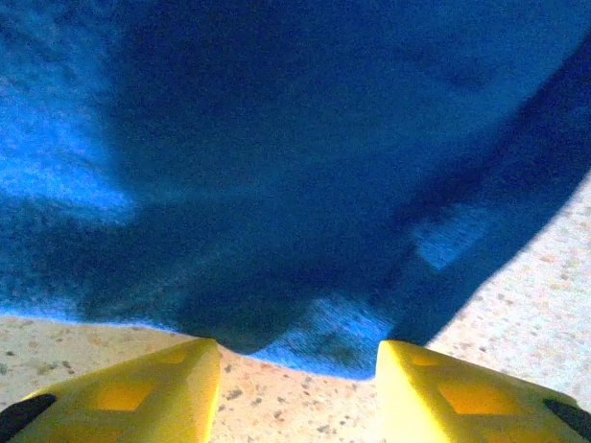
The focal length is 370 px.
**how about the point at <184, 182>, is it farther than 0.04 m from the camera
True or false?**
True.

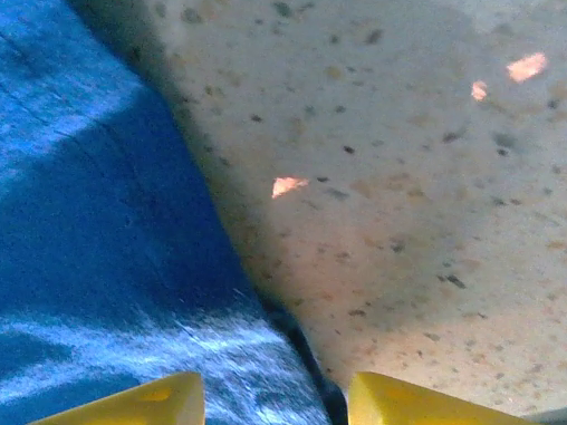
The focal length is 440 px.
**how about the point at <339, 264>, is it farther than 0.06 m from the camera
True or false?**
True.

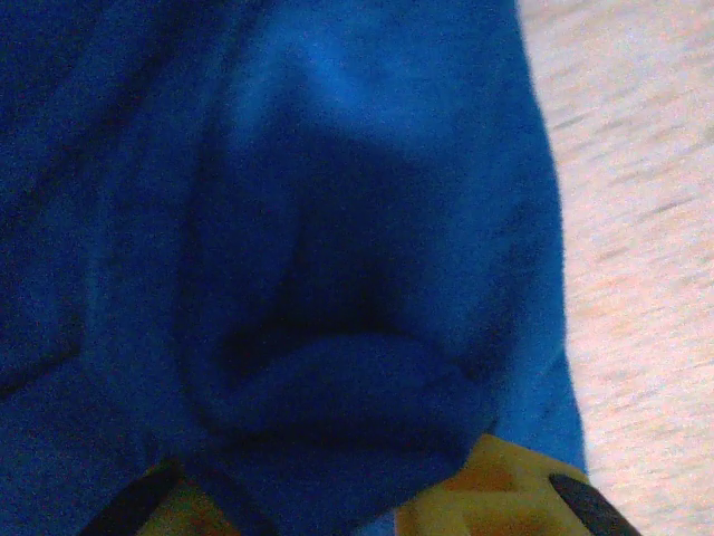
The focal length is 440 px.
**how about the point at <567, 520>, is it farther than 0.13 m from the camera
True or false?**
False.

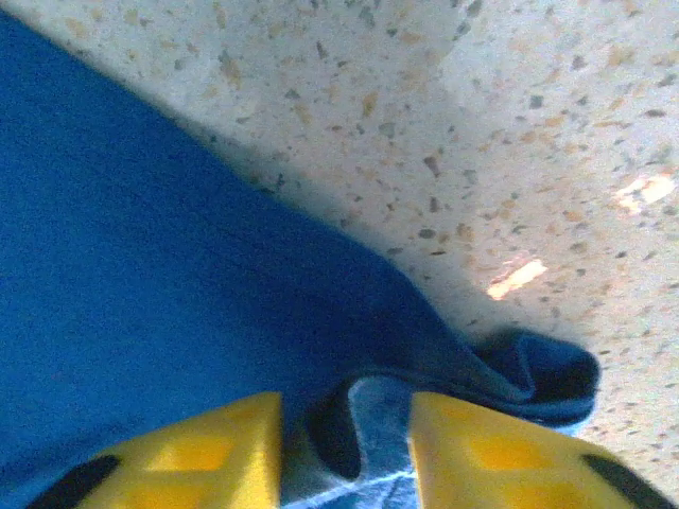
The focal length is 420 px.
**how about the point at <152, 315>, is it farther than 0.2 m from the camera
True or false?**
False.

